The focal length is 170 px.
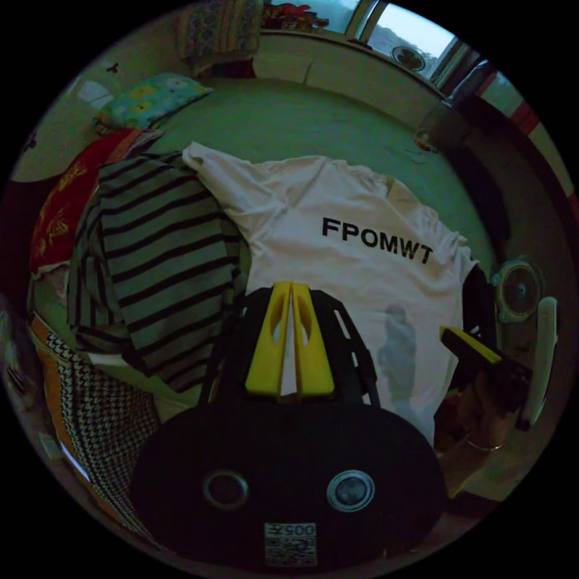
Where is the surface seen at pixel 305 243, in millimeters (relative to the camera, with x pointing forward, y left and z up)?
(466, -45, 131)

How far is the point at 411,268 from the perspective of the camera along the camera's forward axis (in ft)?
1.688

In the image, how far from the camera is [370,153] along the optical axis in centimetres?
68.5

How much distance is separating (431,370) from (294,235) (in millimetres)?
683

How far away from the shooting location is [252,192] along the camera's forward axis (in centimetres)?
40.9

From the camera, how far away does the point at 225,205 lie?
34.4cm

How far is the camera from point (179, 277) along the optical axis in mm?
307

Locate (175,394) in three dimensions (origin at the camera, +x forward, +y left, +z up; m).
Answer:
(0.373, 0.341, -0.309)

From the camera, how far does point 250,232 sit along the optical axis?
39.3 cm

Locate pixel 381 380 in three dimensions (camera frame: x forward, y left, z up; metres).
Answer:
(0.425, -0.282, -0.276)

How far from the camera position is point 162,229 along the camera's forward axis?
29.1 cm

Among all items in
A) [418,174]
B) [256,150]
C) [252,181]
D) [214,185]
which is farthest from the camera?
[418,174]

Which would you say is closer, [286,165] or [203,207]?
[203,207]

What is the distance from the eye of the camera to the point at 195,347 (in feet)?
1.126

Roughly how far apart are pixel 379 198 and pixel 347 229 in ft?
0.636

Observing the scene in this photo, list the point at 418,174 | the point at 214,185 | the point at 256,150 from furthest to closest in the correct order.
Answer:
the point at 418,174 > the point at 256,150 > the point at 214,185

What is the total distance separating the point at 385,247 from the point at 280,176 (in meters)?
0.436

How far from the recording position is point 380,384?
42.4 centimetres

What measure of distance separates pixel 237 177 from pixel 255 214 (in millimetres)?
123

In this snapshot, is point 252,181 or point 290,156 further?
point 290,156

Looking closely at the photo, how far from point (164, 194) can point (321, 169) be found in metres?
0.535

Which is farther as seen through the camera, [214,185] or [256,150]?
[256,150]

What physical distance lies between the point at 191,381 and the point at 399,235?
812mm
